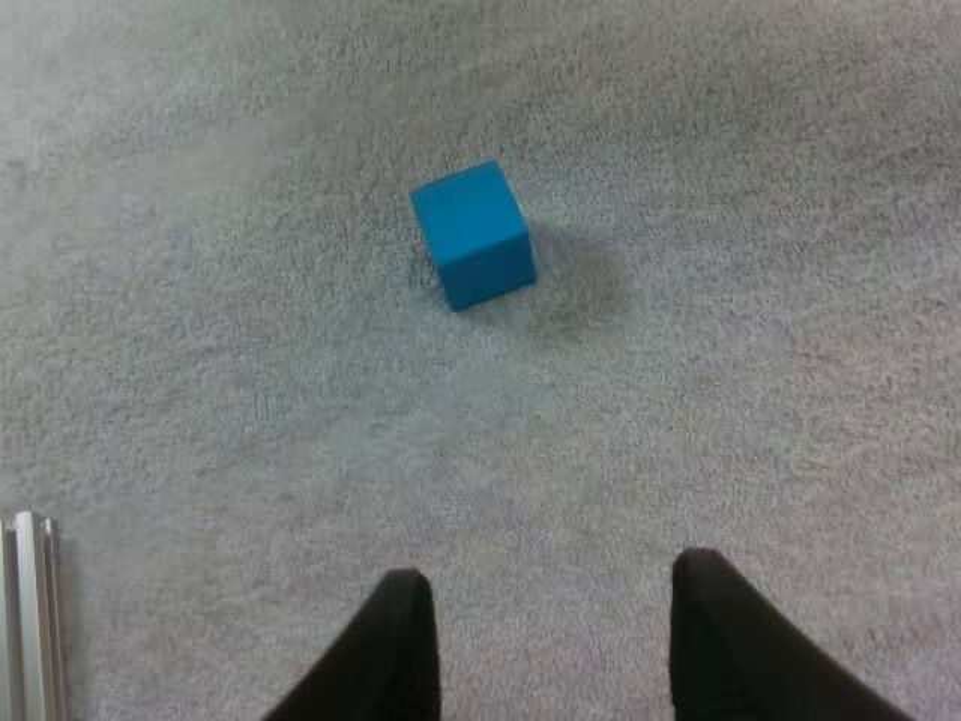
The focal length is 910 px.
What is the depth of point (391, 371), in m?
0.369
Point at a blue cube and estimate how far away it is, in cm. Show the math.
Pixel: (469, 214)
Edge pixels: (454, 175), (498, 293)
Apparent span = √((498 − 454)² + (293 − 175)²) = 126 px
Physical span ≈ 5.0 cm
Depth = focal length × physical span ÷ apparent span = 910 × 5.0 ÷ 126 = 36.1 cm
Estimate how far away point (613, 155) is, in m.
0.399
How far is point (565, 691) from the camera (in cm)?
30.7
